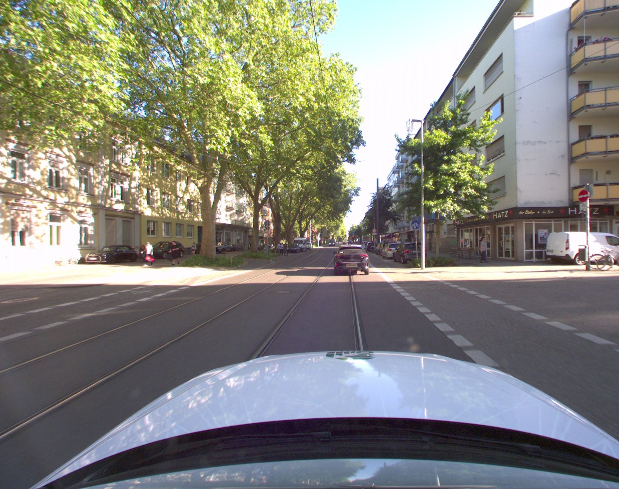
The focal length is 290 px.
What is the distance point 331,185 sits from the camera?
111 feet

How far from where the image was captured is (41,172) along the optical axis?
900 inches

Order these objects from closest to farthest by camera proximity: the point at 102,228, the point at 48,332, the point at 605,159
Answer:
1. the point at 48,332
2. the point at 605,159
3. the point at 102,228

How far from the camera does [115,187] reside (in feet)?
96.8

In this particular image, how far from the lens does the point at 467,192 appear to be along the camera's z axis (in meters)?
16.4

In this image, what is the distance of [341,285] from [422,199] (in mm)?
8877

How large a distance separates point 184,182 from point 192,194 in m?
2.21

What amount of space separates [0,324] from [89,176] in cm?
2374

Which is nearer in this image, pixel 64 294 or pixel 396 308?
pixel 396 308

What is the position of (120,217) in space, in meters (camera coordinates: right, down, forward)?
(-17.27, -2.48, 29.72)

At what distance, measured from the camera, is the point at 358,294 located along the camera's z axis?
28.0 feet

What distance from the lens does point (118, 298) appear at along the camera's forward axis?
9968 millimetres

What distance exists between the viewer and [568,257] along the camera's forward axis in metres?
14.1

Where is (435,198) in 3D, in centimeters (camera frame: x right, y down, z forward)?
(759, -268, 1647)

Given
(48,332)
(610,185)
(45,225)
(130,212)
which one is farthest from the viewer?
(130,212)

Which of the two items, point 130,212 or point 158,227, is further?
point 158,227

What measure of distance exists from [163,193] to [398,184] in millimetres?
38960

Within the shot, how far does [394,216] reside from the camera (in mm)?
39905

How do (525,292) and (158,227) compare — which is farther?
(158,227)

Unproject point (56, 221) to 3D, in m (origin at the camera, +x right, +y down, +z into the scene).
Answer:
(-20.89, -1.92, 27.39)

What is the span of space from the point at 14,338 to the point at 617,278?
55.3 feet

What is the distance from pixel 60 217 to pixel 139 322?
2357 centimetres

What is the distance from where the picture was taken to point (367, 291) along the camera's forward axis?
9078mm
